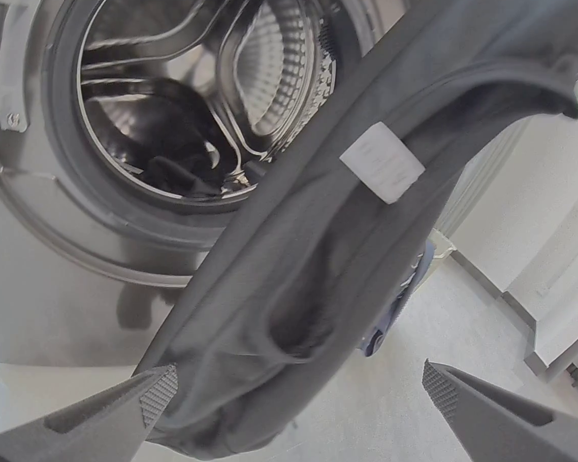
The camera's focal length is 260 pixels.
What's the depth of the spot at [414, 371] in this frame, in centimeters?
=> around 73.4 cm
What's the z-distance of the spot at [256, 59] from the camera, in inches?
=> around 17.8 in
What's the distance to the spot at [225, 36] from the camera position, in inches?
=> around 15.5 in
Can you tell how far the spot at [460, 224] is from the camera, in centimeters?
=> around 215.3 cm
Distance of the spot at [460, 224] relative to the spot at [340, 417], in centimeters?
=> around 225.6 cm
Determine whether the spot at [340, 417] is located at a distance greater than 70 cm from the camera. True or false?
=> false
